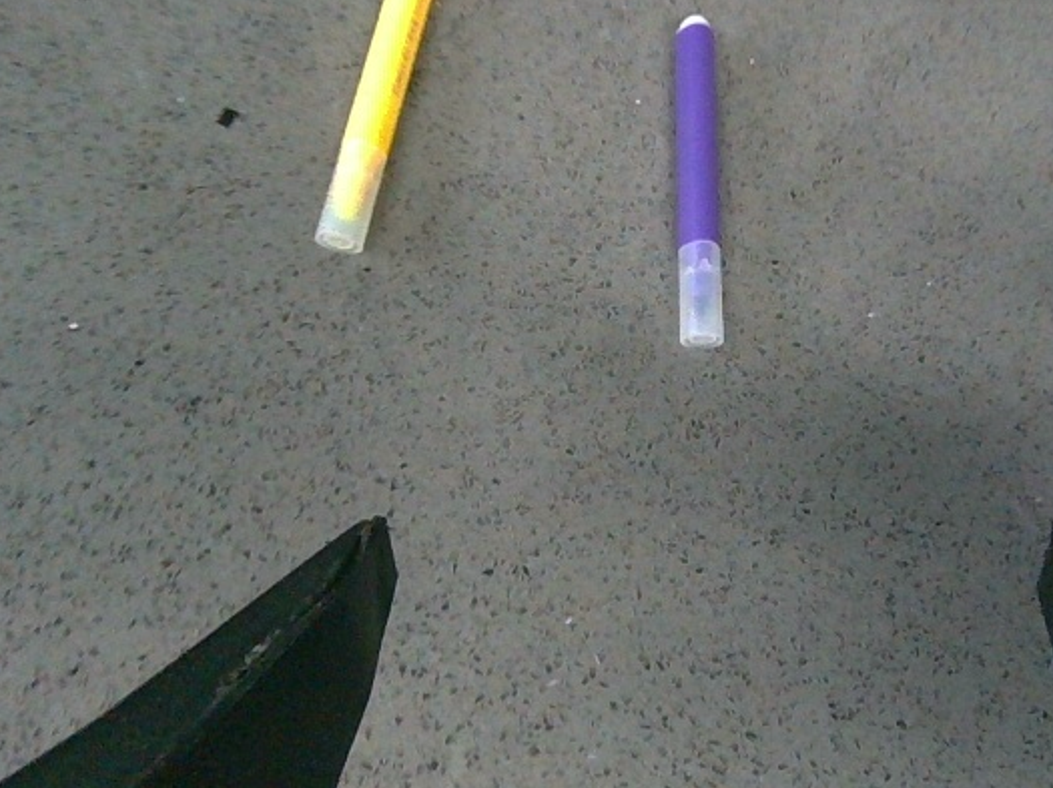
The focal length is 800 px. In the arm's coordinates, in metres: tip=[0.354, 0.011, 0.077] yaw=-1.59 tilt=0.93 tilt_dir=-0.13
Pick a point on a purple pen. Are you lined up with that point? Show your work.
Purple pen: at (696, 43)
Spot straight below the gripper: (578, 649)
Gap right in the picture ≈ 0.034 m
Gap up in the picture ≈ 0.221 m
Picture right, in the arm's axes = (cos(yaw), sin(yaw)) = (cos(-1.59), sin(-1.59)) = (-0.019, -1.000)
Picture up, in the arm's axes = (-sin(yaw), cos(yaw)) = (1.000, -0.019)
Move = gap right * picture right + gap up * picture up = 0.034 * (-0.019, -1.000) + 0.221 * (1.000, -0.019) = (0.220, -0.038) m
New position = tip + move = (0.354, 0.011) + (0.220, -0.038) = (0.574, -0.027) m
Length of the move = sqrt(0.220^2 + (-0.038)^2) = 0.223 m
Lined up (within 0.02 m)? 0.223 >= 0.02, so no
